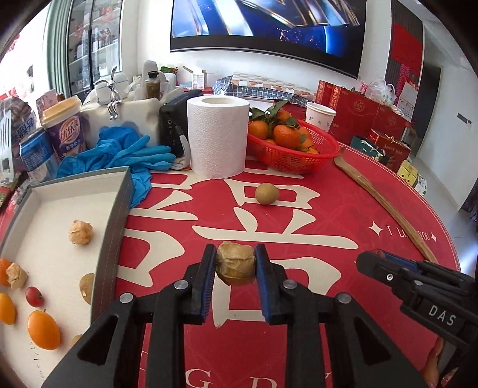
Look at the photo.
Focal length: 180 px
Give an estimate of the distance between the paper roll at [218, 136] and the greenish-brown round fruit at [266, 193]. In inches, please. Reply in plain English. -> From the paper roll at [218, 136] to the greenish-brown round fruit at [266, 193] it is 3.4 inches.
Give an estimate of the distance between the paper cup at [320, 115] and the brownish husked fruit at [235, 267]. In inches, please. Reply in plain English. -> From the paper cup at [320, 115] to the brownish husked fruit at [235, 267] it is 14.3 inches.
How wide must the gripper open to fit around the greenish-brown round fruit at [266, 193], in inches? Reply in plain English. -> The greenish-brown round fruit at [266, 193] is roughly 1.1 inches across.
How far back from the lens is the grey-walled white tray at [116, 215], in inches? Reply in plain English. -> From where the picture was taken, the grey-walled white tray at [116, 215] is about 5.9 inches away.
